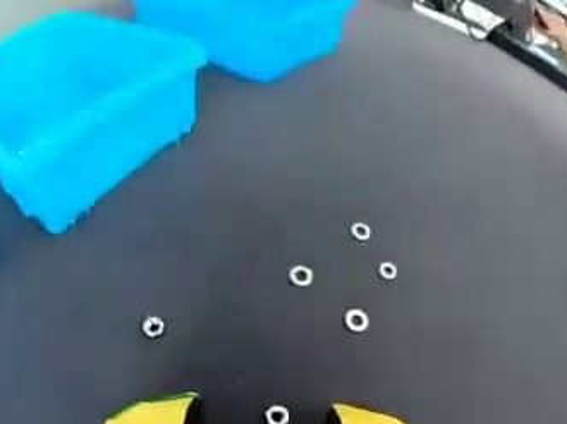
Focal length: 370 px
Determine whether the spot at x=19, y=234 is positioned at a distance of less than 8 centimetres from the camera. No.
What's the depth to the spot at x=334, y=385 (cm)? 12.8
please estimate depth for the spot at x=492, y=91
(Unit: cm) 33.2
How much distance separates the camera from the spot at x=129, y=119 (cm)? 16.0
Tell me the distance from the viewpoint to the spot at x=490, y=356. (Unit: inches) 5.6
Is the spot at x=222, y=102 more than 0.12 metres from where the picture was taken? Yes.
